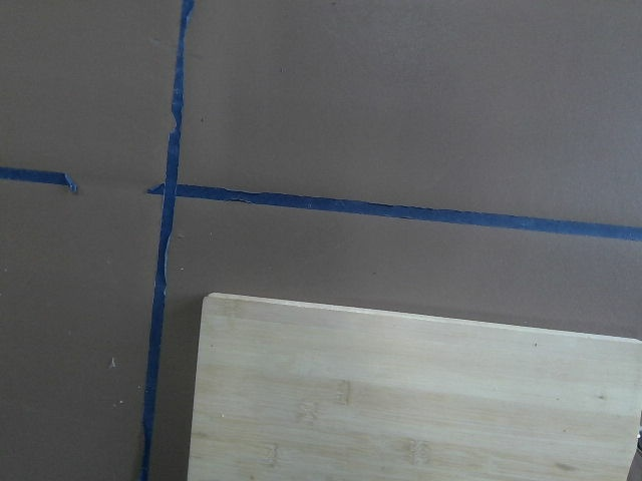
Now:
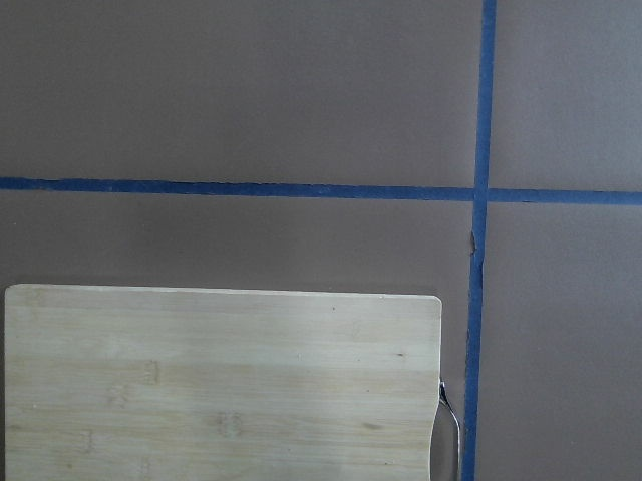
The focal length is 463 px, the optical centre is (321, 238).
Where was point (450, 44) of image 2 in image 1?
out of view
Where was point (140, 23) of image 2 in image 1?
[353, 43]
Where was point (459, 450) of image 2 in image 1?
out of view
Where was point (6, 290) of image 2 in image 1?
[204, 298]
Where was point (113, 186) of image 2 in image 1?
[313, 203]
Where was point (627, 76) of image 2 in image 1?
out of view
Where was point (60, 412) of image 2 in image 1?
[248, 424]
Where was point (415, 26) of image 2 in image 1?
[637, 62]
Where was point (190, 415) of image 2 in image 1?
[378, 439]
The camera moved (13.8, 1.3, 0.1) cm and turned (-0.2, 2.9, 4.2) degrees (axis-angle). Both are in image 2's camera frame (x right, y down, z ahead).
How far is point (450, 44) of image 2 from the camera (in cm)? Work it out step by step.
In image 1: out of view, so can't triangulate
Depth ≈ 35.8 cm
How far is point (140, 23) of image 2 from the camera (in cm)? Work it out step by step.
In image 1: (353, 43)
Lens distortion: small
With the camera's turn undone = (353, 43) rotated by (0.2, -2.9, -4.2) degrees = (315, 40)
Shift in x = 315 - 140 = 175 px
Pixels from centre = 315 - 321 = -6 px
Depth = (focal length × move right - pixels from centre × move ahead) / shift = (463 × 13.8 - (-6) × 0.1) / 175 = (6389.4 - (-0.6)) / 175 = 6390 / 175 = 36.5 cm
